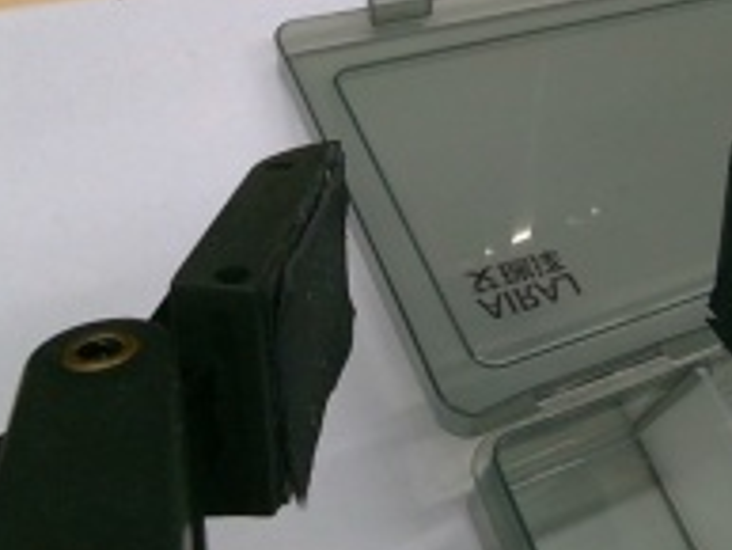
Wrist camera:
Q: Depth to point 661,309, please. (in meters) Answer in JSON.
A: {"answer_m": 0.205}
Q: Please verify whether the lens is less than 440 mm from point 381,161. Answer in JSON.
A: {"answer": true}
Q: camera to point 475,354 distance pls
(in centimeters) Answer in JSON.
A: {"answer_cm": 18.3}
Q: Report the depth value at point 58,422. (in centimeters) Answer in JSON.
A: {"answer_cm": 7.0}
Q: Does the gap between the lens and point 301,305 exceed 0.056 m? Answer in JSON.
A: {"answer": true}
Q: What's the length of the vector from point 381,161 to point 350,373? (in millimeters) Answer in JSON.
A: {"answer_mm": 58}
